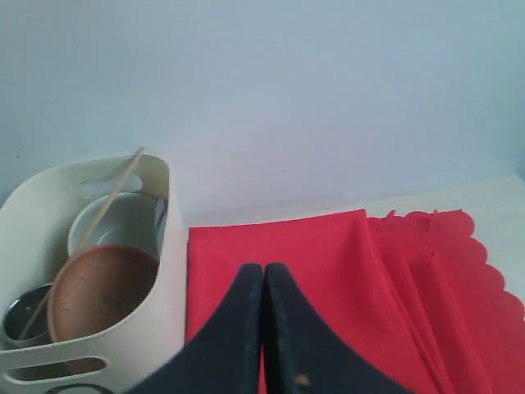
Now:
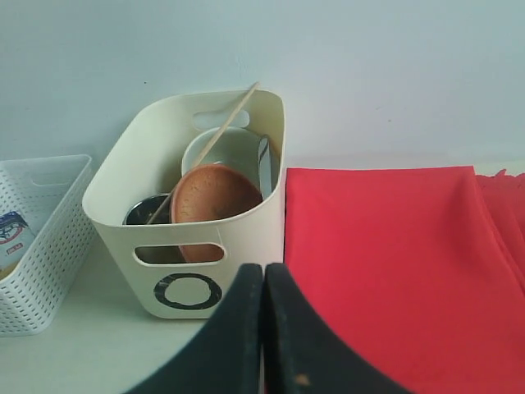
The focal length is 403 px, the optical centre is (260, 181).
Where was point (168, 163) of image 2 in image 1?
[55, 241]
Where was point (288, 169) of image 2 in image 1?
[190, 229]
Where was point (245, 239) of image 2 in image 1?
[127, 346]
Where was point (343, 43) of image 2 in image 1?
[228, 105]
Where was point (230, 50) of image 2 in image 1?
[110, 117]
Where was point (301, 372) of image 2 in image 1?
on the gripper
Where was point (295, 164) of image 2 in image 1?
[198, 222]
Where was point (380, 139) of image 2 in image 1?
[279, 189]
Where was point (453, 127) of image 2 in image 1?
[345, 172]
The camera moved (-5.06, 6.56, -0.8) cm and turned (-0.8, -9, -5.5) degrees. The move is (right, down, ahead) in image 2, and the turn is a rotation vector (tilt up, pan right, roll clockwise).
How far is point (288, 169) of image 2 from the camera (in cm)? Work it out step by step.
In image 1: (190, 229)
Lens distortion: small
With the camera's turn undone = (190, 229) rotated by (0.8, 9, 5.5) degrees = (250, 219)
Disparity in y = 219 - 169 = 50 px
Pixels from centre = 219 - 181 = 38 px
Depth = (focal length * move down - pixels from centre * move ahead) / disparity = (403 * 6.56 - 38 * (-0.8)) / 50 = (2643.68 - (-30.4)) / 50 = 2674.08 / 50 = 53.5 cm
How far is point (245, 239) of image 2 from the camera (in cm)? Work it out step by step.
In image 1: (127, 346)
Lens distortion: small
With the camera's turn undone = (127, 346) rotated by (0.8, 9, 5.5) degrees = (181, 323)
Disparity in y = 323 - 239 = 84 px
Pixels from centre = 323 - 181 = 142 px
Depth = (focal length * move down - pixels from centre * move ahead) / disparity = (403 * 6.56 - 142 * (-0.8)) / 84 = (2643.68 - (-113.6)) / 84 = 2757.28 / 84 = 32.8 cm
